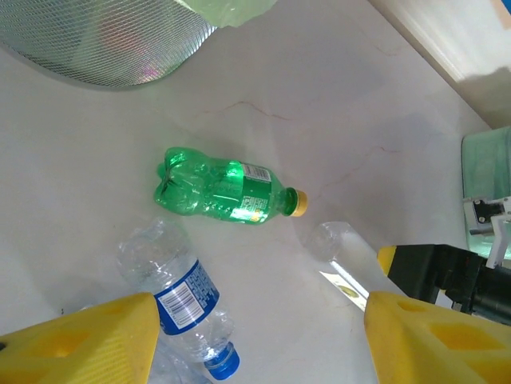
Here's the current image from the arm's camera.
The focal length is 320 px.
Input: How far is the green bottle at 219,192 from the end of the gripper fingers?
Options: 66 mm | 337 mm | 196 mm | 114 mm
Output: 196 mm
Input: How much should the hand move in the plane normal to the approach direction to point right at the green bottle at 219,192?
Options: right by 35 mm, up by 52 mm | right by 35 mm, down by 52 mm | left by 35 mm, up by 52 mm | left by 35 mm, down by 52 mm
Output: left by 35 mm, down by 52 mm
